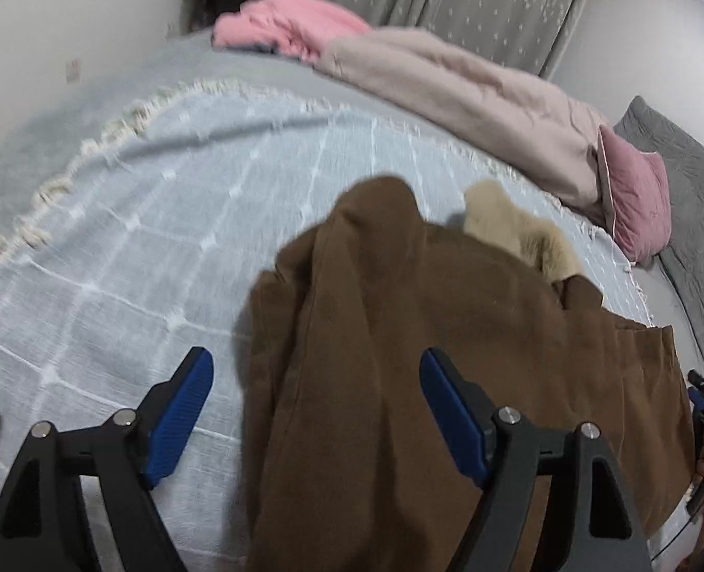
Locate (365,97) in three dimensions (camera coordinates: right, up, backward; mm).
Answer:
(35, 369, -550)

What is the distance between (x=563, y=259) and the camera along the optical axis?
306 millimetres

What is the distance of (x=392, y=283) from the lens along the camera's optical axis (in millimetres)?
178

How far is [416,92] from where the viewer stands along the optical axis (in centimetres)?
57.6

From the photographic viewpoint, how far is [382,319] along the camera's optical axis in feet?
0.543

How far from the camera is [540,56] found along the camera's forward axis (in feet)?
5.383

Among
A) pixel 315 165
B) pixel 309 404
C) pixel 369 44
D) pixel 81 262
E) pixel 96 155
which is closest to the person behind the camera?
pixel 309 404

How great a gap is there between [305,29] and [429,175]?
0.548 meters

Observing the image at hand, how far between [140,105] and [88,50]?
1.033 metres

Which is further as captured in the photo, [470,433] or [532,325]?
[532,325]

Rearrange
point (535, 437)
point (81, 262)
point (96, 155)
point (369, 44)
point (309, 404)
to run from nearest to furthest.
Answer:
point (535, 437)
point (309, 404)
point (81, 262)
point (96, 155)
point (369, 44)

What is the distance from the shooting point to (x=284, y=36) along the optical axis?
1.869 ft

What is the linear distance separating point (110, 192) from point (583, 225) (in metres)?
0.887

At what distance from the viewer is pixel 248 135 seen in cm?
29.6

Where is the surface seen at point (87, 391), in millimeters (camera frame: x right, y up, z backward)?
(-127, -54, -110)

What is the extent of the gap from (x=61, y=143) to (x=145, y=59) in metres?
0.349

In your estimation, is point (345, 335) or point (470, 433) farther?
point (345, 335)

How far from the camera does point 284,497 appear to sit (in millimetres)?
94

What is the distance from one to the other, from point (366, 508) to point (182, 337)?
0.122m

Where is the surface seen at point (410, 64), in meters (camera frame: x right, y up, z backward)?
(0.144, 0.484, -0.575)

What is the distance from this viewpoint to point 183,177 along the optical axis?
0.223m

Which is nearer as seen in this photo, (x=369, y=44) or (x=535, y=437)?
(x=535, y=437)

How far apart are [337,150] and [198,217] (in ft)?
0.627
